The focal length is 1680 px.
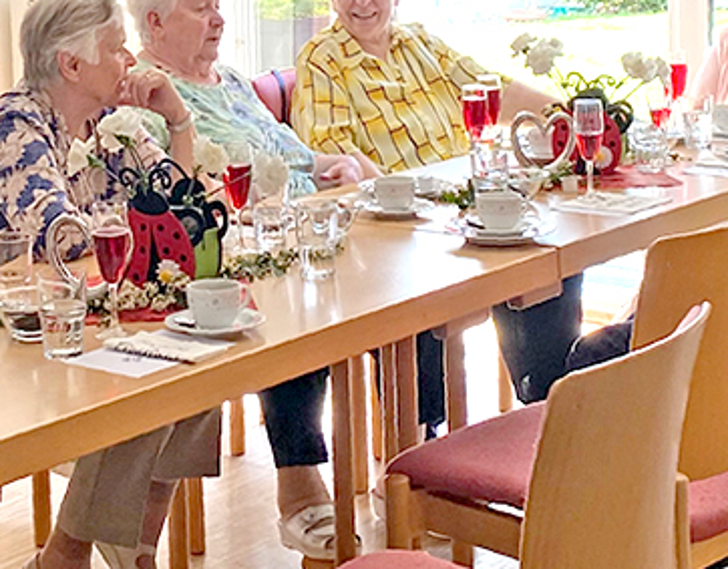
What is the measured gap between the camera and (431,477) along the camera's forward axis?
97.5 inches

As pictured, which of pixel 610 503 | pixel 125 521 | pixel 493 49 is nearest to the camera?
pixel 610 503

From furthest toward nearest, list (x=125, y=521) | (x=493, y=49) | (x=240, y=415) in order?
(x=493, y=49) > (x=240, y=415) > (x=125, y=521)

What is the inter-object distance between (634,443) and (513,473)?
699 mm

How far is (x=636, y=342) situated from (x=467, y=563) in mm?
944

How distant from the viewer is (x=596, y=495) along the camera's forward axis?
1717 millimetres

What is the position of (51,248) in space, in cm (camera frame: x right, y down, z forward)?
(-44, -5, 237)

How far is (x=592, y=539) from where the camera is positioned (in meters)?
1.72

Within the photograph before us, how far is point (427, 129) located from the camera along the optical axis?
166 inches

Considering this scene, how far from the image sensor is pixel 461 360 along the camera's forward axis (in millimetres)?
3465

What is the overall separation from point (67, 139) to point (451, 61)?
56.8 inches

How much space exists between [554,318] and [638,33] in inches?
69.7

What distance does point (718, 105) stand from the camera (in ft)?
12.9

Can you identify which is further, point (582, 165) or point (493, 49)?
point (493, 49)

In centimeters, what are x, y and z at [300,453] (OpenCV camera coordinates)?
(-13, 34, 342)

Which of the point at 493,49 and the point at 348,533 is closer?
the point at 348,533

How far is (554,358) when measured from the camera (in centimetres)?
389

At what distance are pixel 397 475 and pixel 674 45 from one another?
299 cm

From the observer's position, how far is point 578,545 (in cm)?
171

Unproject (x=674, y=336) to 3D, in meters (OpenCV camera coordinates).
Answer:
(0.33, 0.06, 1.79)

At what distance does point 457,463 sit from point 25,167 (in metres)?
1.00

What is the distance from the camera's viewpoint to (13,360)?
218 centimetres
